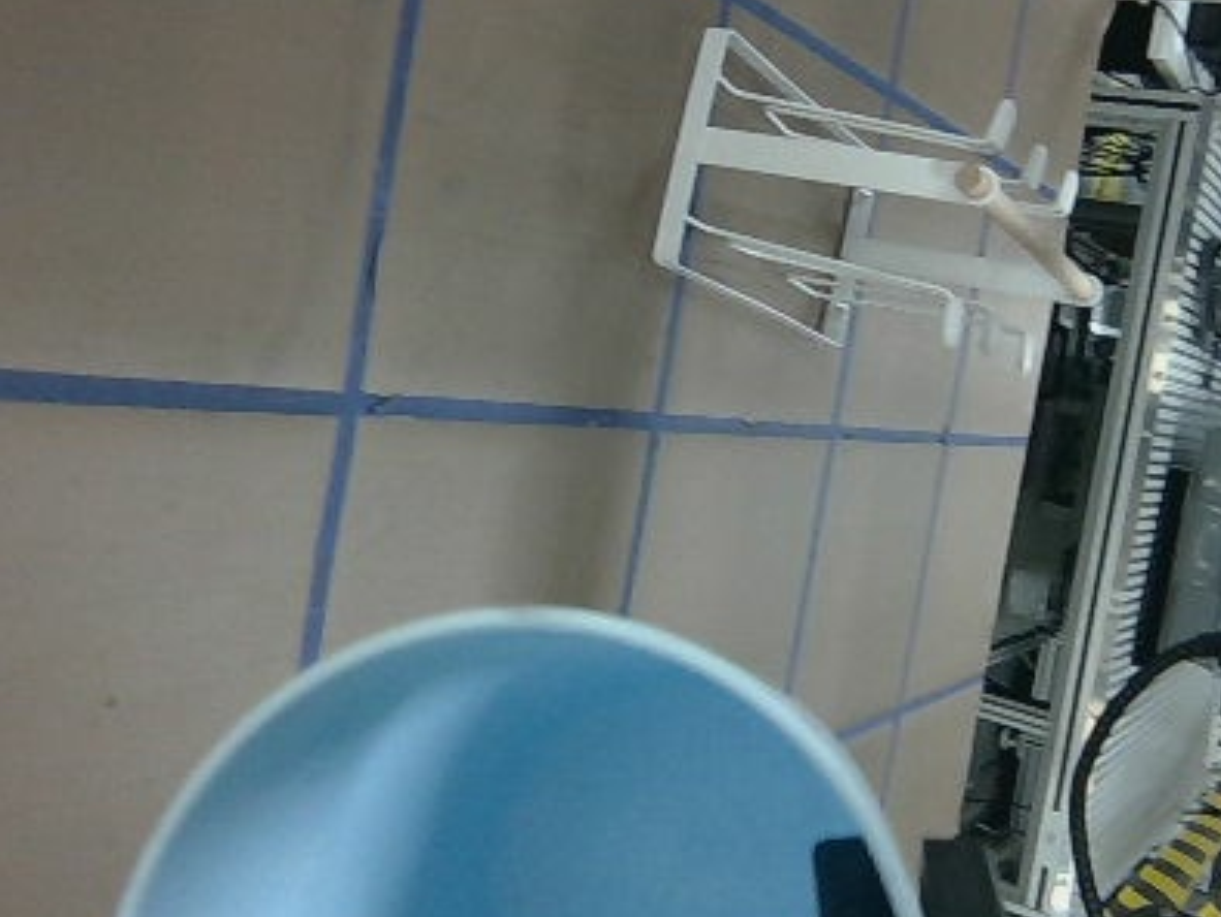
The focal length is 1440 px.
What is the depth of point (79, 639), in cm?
43.2
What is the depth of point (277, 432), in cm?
47.3
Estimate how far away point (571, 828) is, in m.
0.191
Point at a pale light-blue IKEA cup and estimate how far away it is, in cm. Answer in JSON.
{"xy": [503, 841], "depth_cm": 18.8}
